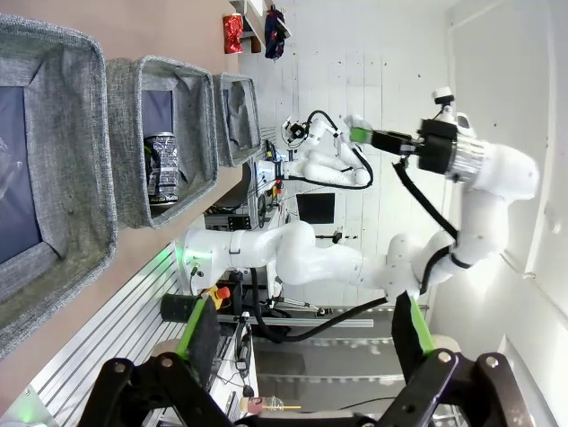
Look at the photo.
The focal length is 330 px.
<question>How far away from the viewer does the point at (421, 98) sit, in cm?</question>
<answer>~329.8 centimeters</answer>
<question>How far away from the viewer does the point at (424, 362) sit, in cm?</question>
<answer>~9.1 centimeters</answer>
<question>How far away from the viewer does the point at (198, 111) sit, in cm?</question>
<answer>~59.5 centimeters</answer>
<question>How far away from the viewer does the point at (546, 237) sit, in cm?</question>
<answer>~165.1 centimeters</answer>
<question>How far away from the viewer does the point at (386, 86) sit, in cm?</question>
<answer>~333.0 centimeters</answer>
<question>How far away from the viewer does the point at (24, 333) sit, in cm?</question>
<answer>~16.5 centimeters</answer>
